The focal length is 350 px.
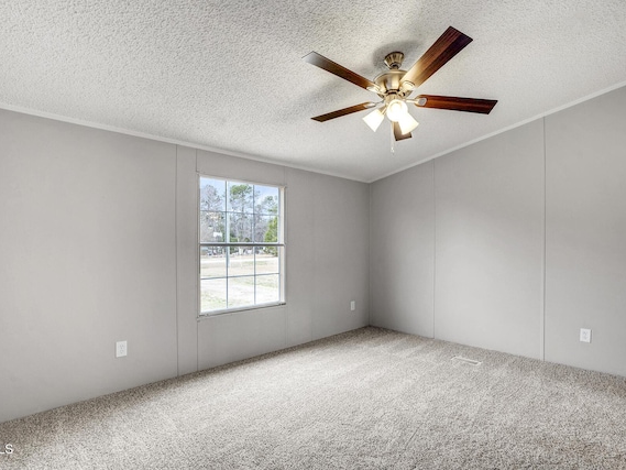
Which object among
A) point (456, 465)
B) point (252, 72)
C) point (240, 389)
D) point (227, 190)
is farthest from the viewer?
point (227, 190)

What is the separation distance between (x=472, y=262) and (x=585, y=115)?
1.80m

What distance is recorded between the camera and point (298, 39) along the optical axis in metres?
1.98

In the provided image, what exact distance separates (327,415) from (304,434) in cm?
28

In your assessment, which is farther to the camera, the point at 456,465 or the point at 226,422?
the point at 226,422

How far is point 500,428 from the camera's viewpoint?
2236 mm

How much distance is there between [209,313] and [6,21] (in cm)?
252

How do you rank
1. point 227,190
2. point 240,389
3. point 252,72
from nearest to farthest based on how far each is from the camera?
point 252,72 < point 240,389 < point 227,190

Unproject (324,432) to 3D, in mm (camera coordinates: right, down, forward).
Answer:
(74, 1266, 2249)

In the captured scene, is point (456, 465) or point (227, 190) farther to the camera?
point (227, 190)

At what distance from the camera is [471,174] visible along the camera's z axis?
399 cm

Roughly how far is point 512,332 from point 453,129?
2255mm

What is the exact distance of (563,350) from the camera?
3.31 meters

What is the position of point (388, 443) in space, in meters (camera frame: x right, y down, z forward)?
(0.46, 1.26, 2.11)

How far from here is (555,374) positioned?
3084mm

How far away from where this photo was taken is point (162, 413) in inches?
99.8

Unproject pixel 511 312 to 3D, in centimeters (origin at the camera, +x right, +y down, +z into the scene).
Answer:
(213, 83, 367)

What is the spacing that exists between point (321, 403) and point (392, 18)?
2.59m

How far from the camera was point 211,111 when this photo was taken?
8.99 ft

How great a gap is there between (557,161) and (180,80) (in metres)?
3.45

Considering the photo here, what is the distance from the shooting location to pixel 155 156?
124 inches

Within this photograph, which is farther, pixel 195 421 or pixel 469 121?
pixel 469 121

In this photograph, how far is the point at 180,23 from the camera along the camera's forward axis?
179cm
